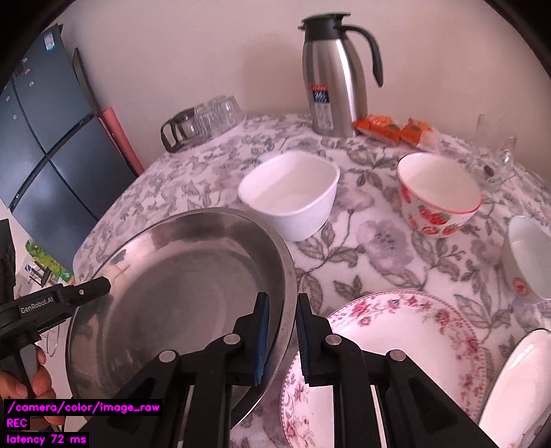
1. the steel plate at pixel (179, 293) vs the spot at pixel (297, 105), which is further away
spot at pixel (297, 105)
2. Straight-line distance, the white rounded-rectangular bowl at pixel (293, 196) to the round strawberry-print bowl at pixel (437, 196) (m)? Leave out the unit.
0.216
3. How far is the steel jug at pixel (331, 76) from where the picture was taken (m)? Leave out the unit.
0.292
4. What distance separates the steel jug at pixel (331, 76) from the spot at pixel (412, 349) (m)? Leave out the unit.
0.429
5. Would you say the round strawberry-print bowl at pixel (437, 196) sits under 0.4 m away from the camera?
Yes
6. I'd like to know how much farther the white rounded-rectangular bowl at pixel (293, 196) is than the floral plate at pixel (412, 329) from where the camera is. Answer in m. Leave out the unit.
0.142
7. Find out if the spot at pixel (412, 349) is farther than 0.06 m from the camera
Yes
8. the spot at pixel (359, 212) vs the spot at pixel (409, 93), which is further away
spot at pixel (409, 93)
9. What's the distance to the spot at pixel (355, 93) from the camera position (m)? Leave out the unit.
0.313
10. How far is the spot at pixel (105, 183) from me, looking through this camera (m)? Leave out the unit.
1.000
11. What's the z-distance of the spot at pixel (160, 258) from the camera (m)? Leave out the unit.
0.215
